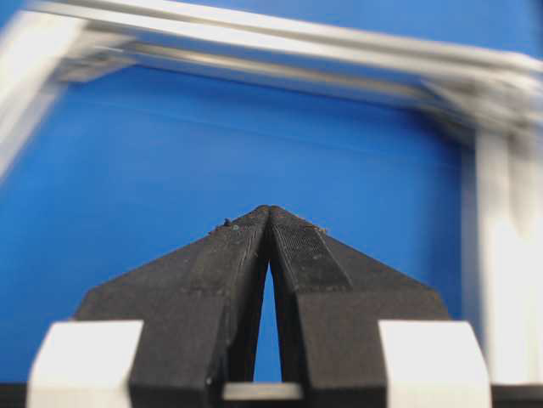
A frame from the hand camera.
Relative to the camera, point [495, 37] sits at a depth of 36 centimeters.
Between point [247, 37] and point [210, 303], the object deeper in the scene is point [247, 37].
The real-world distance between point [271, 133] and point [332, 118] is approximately 4 centimeters.
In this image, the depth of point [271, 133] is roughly 29 centimeters.
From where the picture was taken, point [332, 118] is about 30 centimeters away.
